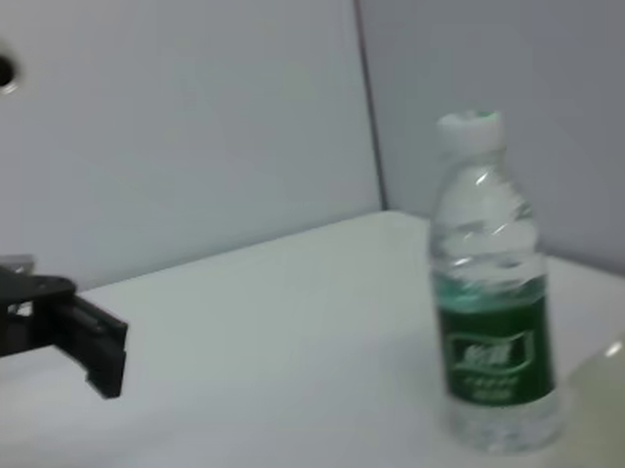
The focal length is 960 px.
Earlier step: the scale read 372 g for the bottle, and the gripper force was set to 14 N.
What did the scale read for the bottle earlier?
372 g
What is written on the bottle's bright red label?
The label is actually green rather than red, and its pale writing is too blurry to read.
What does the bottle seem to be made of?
Clear plastic
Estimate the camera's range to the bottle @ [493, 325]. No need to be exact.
488 mm
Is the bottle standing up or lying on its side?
The bottle is standing upright.
